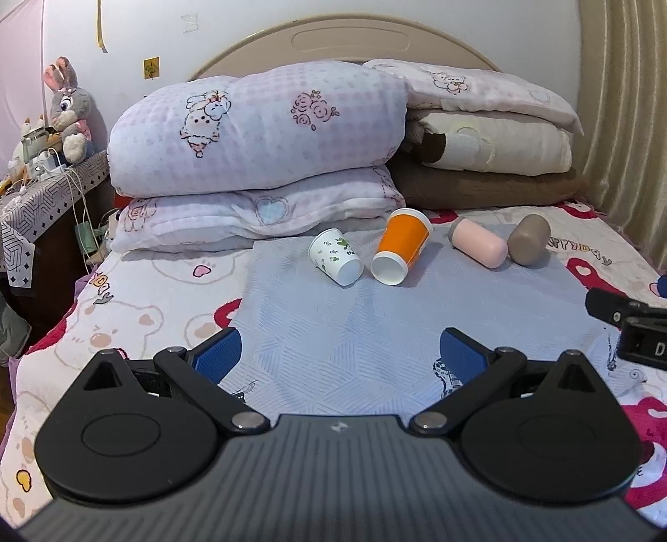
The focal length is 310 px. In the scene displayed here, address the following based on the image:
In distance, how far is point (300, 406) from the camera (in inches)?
13.40

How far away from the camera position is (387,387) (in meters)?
0.358

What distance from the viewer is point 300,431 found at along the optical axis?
5.8 cm

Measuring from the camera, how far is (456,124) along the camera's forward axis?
2.145 ft

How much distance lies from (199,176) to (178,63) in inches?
31.44

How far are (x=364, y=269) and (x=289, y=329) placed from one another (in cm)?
17.9

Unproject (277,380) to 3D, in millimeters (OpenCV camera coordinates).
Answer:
(-76, 151, 368)

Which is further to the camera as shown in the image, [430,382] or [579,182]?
[579,182]

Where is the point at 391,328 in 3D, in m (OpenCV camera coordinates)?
(0.077, 0.096, 0.438)

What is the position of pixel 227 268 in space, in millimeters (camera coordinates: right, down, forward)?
(-223, 14, 604)

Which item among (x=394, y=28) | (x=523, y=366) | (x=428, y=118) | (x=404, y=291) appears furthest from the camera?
(x=394, y=28)

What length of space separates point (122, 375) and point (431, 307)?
0.448 metres

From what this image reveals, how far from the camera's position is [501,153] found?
2.231ft

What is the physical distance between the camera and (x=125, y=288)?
20.86 inches

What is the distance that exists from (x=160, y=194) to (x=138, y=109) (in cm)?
20.2

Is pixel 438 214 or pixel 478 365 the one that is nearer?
pixel 478 365

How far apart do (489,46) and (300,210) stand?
101.1cm

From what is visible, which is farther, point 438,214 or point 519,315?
point 438,214

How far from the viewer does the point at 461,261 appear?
0.558m

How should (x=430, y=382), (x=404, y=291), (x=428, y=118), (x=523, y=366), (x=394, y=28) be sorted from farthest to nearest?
(x=394, y=28) → (x=428, y=118) → (x=404, y=291) → (x=430, y=382) → (x=523, y=366)

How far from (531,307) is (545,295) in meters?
0.046

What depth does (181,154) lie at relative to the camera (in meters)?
0.509

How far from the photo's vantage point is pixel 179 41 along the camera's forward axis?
860 millimetres
